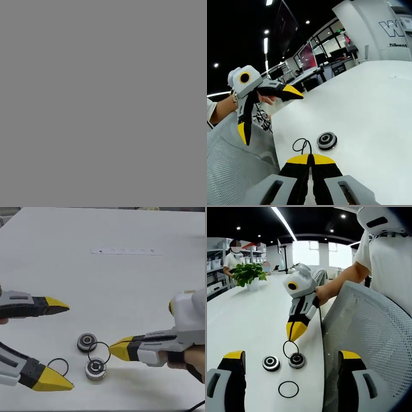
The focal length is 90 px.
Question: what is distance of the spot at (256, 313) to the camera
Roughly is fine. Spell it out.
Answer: Sixteen inches.

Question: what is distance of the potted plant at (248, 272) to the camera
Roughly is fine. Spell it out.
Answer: Twenty-five inches.

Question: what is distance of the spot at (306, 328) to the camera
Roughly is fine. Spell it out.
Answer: Eight inches.

